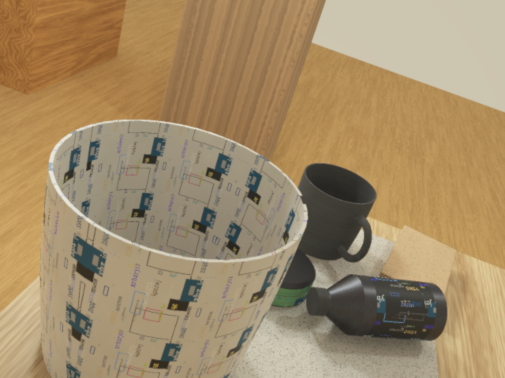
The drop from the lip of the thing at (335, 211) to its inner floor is 9.1 cm.
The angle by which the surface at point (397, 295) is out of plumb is 66 degrees.
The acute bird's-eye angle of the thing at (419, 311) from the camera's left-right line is 11 degrees.
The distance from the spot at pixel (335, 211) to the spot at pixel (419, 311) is 15.5 cm.
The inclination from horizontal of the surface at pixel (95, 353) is 85 degrees.
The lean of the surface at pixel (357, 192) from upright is 1 degree.
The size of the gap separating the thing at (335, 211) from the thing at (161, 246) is 16.8 cm.
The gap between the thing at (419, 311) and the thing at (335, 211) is 4.5 cm.
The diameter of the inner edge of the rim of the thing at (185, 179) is 19.5 cm.
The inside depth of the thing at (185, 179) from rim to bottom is 17.4 cm.
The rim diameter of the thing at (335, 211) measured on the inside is 9.5 cm.
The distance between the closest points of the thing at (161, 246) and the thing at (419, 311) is 8.4 cm.
